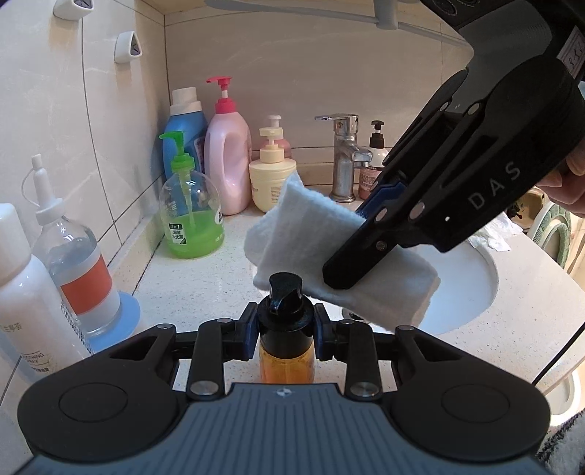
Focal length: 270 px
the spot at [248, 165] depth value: 0.43 m
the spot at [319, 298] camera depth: 0.14 m
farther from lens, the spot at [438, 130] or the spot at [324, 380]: the spot at [324, 380]
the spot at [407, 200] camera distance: 0.10 m
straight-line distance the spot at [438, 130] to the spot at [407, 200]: 0.06 m
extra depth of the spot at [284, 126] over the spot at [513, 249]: 0.17 m
